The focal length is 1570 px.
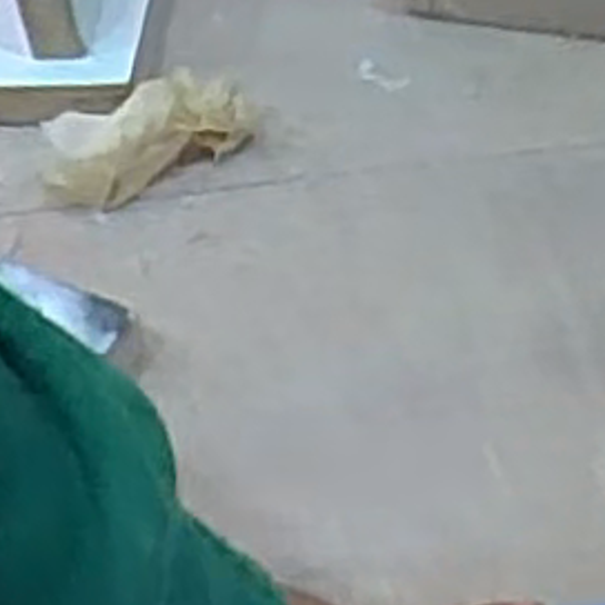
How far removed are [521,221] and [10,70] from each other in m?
0.175

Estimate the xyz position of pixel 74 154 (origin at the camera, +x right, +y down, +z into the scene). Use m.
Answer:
(-0.071, -0.046, 0.484)

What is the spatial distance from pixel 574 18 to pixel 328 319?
0.452 ft

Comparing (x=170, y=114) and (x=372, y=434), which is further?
(x=170, y=114)

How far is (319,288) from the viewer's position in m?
0.480

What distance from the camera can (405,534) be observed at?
420 millimetres

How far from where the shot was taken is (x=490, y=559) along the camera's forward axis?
0.412 m

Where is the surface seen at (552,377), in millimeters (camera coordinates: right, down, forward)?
(71, 21, 449)

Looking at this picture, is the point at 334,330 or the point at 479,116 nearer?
the point at 334,330

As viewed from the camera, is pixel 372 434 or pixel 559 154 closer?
pixel 372 434

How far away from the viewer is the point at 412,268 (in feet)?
1.579

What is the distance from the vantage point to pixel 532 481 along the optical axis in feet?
1.403

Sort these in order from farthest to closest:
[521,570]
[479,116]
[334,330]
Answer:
1. [479,116]
2. [334,330]
3. [521,570]

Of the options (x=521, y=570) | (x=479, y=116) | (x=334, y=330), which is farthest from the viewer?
(x=479, y=116)

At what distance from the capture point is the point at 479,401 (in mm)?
446

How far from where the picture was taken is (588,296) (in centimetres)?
46.5

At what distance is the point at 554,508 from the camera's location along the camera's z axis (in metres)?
0.421

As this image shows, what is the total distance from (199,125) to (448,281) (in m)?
0.094

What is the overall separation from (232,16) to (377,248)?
0.120 m

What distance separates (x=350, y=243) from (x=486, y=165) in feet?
0.174

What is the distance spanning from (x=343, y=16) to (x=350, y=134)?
5.5 centimetres

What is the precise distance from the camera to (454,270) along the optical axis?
0.479 metres

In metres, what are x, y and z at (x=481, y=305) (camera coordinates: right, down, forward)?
(0.053, 0.001, 0.468)
